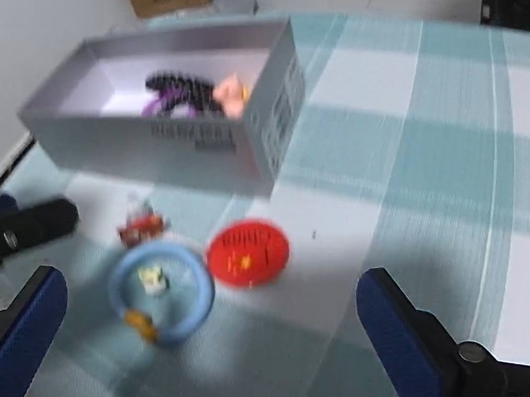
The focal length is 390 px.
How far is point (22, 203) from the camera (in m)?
0.282
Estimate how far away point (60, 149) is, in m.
0.266
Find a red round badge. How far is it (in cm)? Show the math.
Position in the image: (249, 252)
Opposite edges: (205, 253), (290, 253)
Apparent span = 290 - 205 = 85 px
Physical span ≈ 4.3 cm
Distance = focal length · physical span / apparent span = 390 · 4.3 / 85 = 19.7 cm
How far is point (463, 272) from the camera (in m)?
0.146
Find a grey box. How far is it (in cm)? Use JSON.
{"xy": [166, 142], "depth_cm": 20.7}
